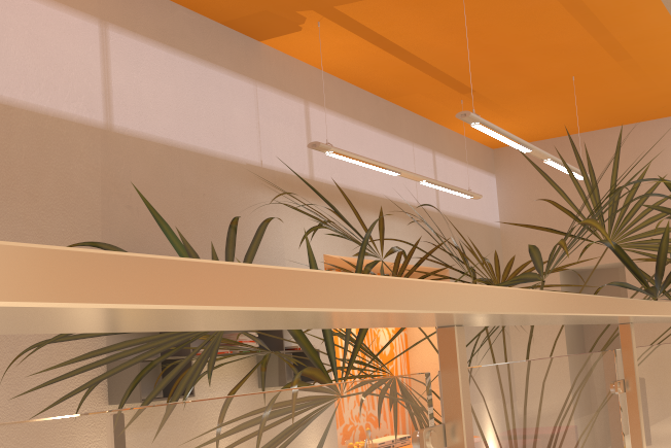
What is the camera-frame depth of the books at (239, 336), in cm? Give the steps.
Opposite edges: (224, 335), (256, 336)
Actual span across the view ≈ 23.1 cm
Span in the image = √((256 − 224)² + (336 − 335)²) = 32 px
Focal length ≈ 910 px
Depth = focal length × actual span ÷ span in the image = 910 × 23.1 ÷ 32 = 656.9 cm
